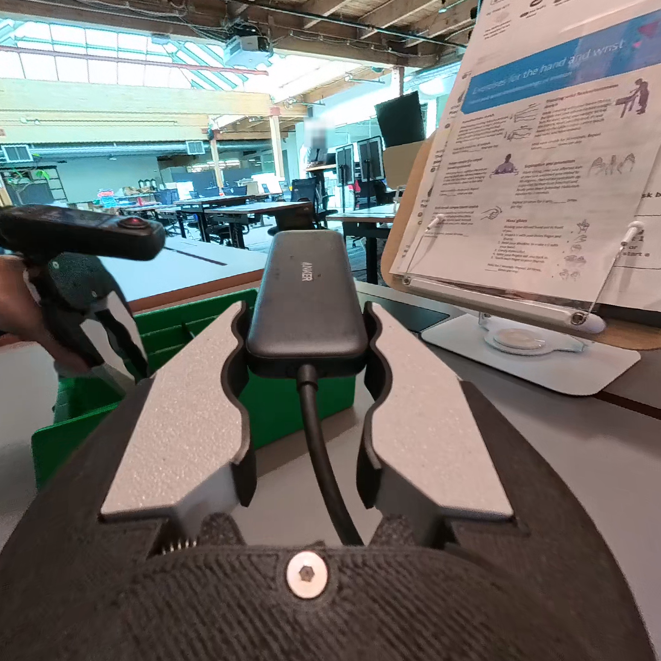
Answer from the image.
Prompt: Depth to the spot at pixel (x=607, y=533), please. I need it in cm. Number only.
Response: 24.6

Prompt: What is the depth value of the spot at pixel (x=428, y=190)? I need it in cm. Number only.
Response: 48.2

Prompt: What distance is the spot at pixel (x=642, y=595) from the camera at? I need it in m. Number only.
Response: 0.211

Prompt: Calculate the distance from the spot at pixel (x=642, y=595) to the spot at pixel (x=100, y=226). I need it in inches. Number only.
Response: 16.9

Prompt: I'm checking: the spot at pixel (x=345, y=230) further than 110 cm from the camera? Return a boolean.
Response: true

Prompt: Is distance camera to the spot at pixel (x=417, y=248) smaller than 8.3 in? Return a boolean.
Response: false

